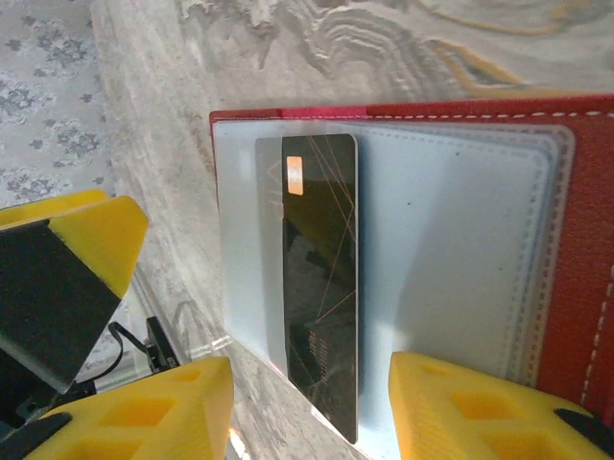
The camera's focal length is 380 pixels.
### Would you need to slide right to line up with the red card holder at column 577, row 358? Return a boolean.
true

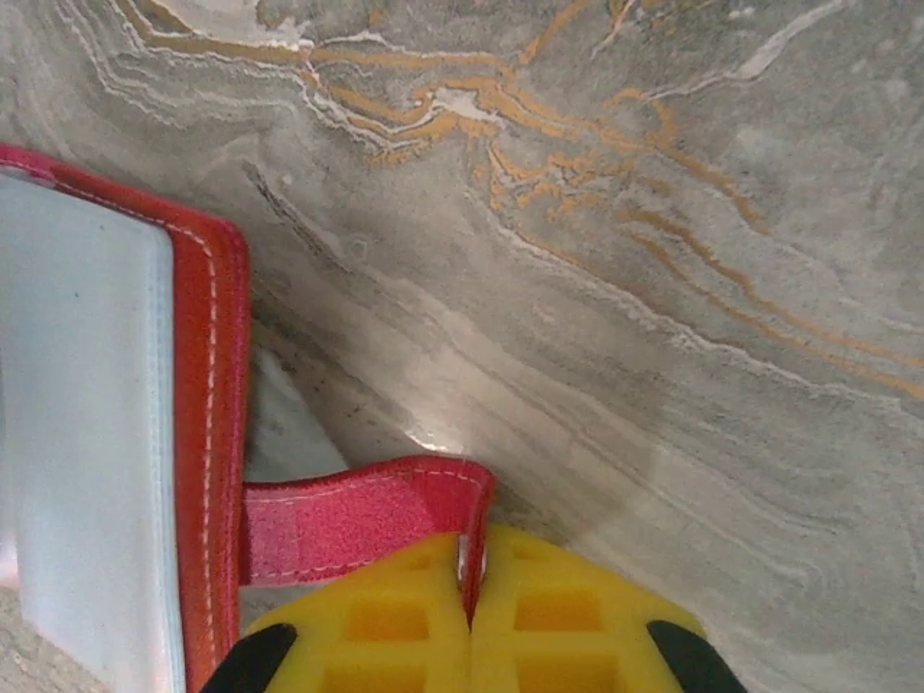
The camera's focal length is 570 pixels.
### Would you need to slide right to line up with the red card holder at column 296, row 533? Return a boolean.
false

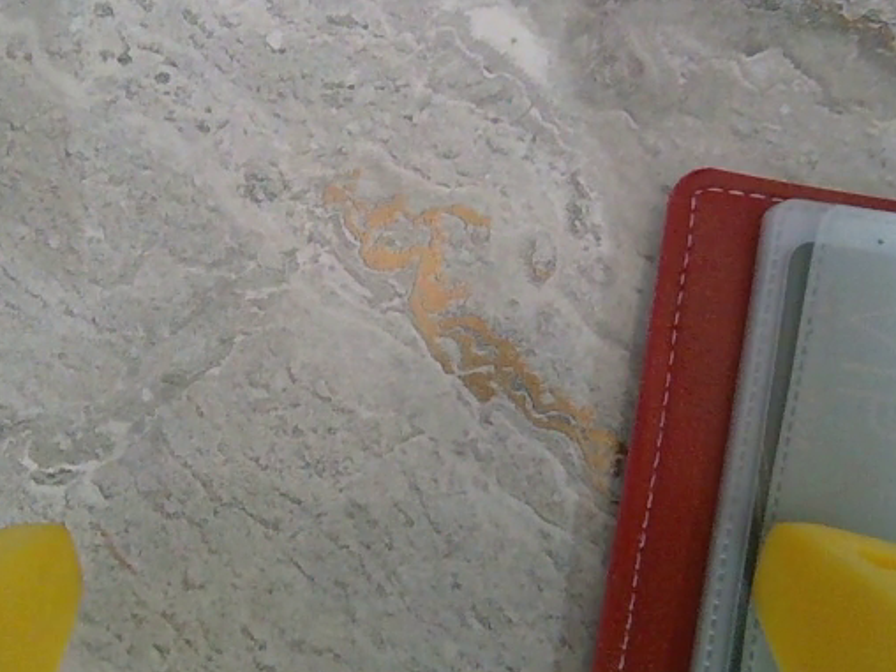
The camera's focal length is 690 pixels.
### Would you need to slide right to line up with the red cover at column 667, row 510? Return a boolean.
true

